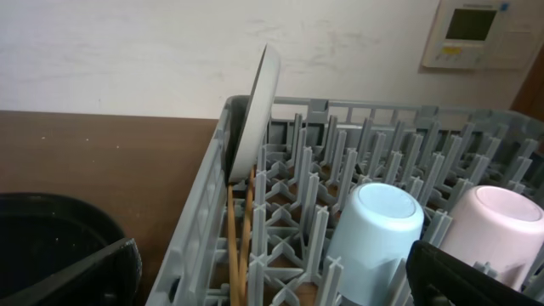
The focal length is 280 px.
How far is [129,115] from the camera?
61.8 cm

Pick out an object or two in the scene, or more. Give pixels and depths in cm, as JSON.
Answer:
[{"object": "grey bowl", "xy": [256, 111], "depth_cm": 28.5}, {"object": "blue cup", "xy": [378, 224], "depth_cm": 20.2}, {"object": "dishwasher rack", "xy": [205, 222], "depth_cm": 25.2}, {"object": "pink cup", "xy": [501, 222], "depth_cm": 21.3}]

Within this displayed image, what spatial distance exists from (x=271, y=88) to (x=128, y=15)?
40.6 cm

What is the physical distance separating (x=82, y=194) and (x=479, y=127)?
0.61m

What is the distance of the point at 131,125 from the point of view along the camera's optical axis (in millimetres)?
580

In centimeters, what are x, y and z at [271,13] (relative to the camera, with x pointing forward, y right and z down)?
(52.6, 0.4, -26.6)

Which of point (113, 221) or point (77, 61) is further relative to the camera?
point (77, 61)

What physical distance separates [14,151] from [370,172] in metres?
0.59

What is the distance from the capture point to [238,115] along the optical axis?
45.0 centimetres

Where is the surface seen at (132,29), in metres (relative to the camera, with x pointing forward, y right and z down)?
(0.534, -0.268, -0.239)

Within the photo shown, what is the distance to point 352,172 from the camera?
1.109 ft

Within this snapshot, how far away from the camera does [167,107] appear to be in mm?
611

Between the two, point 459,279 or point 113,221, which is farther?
point 113,221

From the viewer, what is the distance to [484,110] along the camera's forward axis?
17.29 inches

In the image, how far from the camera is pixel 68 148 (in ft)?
1.59

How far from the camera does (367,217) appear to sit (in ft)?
0.68

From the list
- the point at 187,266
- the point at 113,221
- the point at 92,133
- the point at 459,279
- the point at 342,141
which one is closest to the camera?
the point at 459,279

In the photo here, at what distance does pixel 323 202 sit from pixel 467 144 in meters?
0.28
